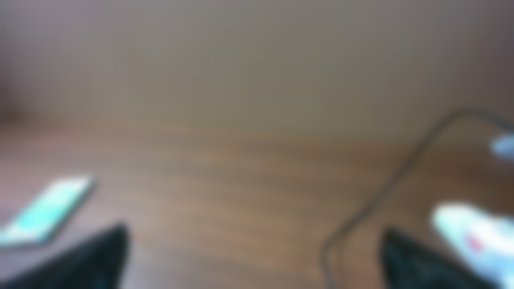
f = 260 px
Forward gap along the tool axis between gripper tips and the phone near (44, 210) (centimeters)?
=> 23.5 cm
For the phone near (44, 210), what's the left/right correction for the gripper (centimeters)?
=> 31.6 cm left
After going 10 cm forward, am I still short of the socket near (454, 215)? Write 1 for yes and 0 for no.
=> 1
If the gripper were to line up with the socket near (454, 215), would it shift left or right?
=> Right
